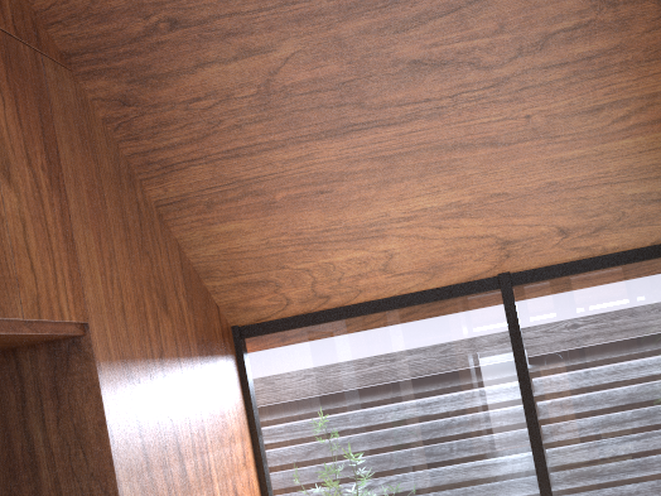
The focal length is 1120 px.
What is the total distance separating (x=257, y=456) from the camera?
15.8 ft

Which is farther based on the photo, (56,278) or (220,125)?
(220,125)

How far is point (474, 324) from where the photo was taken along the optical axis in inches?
185

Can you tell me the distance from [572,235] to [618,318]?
1.39ft

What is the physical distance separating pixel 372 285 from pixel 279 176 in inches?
31.9

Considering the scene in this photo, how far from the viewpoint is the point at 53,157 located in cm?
333

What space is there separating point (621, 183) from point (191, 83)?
66.1 inches

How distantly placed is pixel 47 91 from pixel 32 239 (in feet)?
1.82

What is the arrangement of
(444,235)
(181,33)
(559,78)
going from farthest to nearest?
(444,235)
(559,78)
(181,33)

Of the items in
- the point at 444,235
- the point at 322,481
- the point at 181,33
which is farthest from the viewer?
the point at 322,481

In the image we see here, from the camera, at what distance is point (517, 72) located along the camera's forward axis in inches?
148

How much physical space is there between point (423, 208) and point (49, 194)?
1571mm

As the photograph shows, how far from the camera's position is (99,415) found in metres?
3.29

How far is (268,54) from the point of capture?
3.63 m

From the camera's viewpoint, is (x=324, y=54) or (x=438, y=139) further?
(x=438, y=139)

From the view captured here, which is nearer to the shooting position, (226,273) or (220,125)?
(220,125)

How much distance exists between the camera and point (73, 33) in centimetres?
352

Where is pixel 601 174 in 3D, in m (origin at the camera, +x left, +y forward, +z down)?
(-1.02, 4.21, -0.27)

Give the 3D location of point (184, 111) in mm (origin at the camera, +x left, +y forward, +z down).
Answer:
(490, 3813, -456)

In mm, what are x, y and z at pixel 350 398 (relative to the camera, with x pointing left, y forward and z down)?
(-84, 4780, 646)

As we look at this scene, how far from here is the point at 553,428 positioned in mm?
4617

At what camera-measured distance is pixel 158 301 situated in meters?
3.98

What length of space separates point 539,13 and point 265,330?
1931mm
